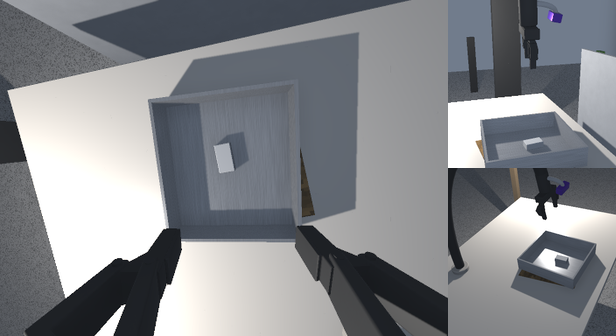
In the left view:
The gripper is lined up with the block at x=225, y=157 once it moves 0.2 centimetres to the left and 0.2 centimetres up.
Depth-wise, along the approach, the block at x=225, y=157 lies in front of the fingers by 29.2 centimetres.
